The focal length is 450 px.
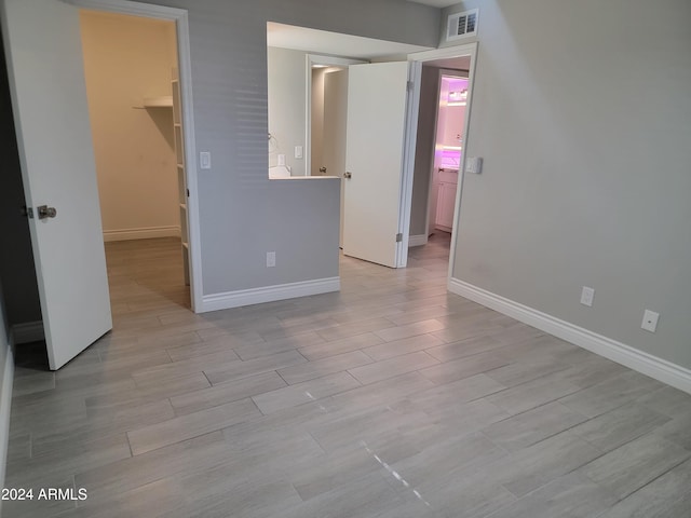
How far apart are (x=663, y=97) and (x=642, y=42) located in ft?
1.17

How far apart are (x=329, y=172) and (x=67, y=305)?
3.41 meters

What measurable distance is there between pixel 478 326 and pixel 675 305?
124cm

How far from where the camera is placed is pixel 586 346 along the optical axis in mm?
3096

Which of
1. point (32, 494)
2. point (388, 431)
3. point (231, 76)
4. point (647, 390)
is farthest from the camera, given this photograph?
point (231, 76)

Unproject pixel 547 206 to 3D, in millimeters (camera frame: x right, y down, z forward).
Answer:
(1476, -382, 3262)

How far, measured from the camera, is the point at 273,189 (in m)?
3.54

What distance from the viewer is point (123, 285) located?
4020mm

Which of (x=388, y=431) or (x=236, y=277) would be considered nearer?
(x=388, y=431)

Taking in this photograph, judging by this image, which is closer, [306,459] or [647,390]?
[306,459]

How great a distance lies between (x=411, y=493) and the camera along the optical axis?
1.79m

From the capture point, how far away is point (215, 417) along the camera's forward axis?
7.28 ft

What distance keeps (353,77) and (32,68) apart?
10.1ft

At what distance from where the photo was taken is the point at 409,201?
4.70 metres

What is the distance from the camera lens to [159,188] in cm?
567

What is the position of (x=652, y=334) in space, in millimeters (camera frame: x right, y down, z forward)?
(1887, 461, 2748)

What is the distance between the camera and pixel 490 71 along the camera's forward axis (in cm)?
356

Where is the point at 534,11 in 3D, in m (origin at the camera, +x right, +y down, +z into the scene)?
(1.35, -1.76, 3.18)

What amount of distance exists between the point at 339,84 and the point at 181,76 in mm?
2403

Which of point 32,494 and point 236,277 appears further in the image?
point 236,277

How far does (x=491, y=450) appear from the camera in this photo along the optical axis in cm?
204

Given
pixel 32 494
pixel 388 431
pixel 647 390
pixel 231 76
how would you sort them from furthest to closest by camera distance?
pixel 231 76
pixel 647 390
pixel 388 431
pixel 32 494

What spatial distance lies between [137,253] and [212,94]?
2.64 meters
